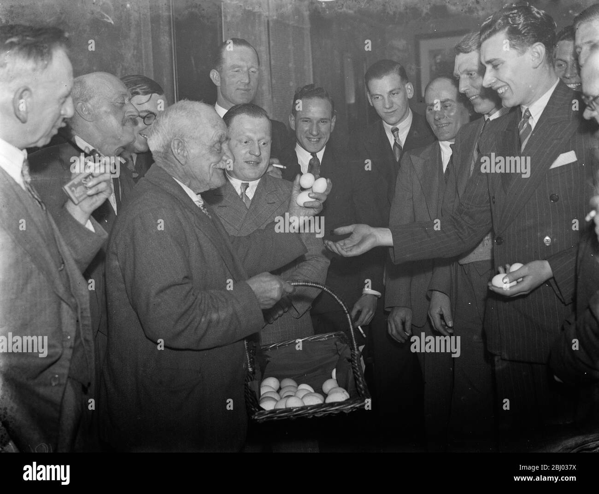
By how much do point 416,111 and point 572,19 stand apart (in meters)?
0.87

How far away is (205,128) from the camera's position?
252 centimetres

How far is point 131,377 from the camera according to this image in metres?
2.47

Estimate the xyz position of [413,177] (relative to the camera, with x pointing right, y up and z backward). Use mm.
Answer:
(625, 386, -3160)

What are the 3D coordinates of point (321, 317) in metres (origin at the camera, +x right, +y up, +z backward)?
(0.13, -0.41, -3.37)

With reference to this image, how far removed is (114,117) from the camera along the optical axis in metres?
2.80

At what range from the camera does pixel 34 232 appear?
225 centimetres

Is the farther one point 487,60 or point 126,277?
point 487,60

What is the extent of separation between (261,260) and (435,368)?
3.70ft

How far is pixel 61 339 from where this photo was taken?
228 centimetres

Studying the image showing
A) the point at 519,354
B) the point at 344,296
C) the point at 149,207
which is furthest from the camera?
the point at 344,296

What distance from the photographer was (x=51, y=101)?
2.27 m

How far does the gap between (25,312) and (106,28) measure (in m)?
1.55

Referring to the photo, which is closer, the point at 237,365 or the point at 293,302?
the point at 237,365

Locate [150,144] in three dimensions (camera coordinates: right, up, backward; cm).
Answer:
(-66, 45, -253)

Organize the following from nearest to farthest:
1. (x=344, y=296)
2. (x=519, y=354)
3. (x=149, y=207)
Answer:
(x=149, y=207), (x=519, y=354), (x=344, y=296)

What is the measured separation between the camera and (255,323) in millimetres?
2438

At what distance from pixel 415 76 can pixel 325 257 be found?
1.10m

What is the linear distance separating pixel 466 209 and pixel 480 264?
30 centimetres

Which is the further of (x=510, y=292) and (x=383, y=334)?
(x=383, y=334)

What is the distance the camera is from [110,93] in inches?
110

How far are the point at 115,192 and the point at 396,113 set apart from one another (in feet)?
5.21

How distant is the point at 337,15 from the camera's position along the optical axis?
304cm
